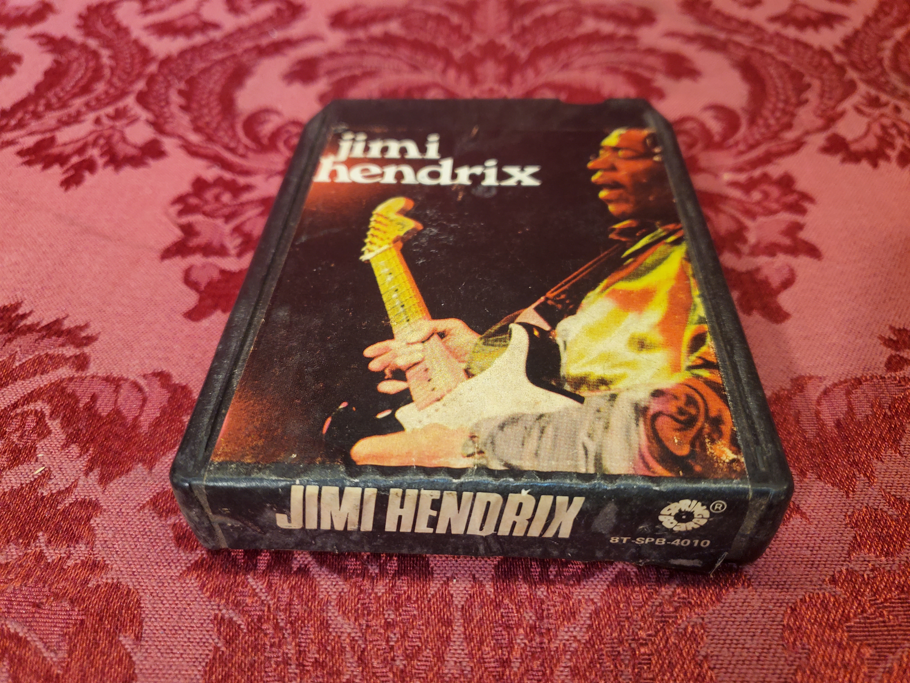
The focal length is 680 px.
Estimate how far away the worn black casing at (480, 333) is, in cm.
16.6
